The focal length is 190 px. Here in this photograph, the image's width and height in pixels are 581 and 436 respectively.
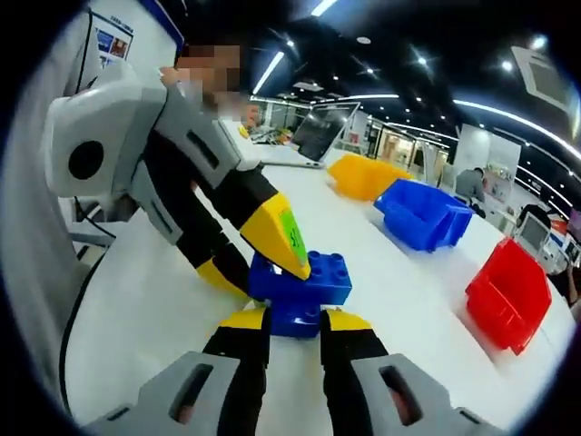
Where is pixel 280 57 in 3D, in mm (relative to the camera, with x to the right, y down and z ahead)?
(-311, -3619, 3146)

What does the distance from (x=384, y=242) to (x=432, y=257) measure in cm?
8.6

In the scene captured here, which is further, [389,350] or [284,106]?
[284,106]

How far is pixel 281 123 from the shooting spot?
501.0cm

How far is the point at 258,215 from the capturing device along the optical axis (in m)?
0.088

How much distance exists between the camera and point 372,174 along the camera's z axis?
1.181 ft

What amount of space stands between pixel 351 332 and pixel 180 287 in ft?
0.419

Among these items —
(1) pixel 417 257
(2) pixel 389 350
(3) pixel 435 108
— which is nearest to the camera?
(2) pixel 389 350

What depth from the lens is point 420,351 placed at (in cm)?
9.9

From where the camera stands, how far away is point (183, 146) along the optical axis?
0.274 feet

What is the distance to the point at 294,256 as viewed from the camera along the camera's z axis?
9.6 cm

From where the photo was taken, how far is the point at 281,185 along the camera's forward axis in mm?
379

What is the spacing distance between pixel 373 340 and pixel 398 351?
73 mm

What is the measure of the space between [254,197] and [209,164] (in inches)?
1.14

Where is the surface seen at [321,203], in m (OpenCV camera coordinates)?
(0.047, -0.029, 0.334)

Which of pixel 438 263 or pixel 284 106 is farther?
pixel 284 106

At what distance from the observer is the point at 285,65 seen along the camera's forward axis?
360.1 cm

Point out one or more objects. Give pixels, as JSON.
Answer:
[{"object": "white tabletop", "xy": [136, 300]}]
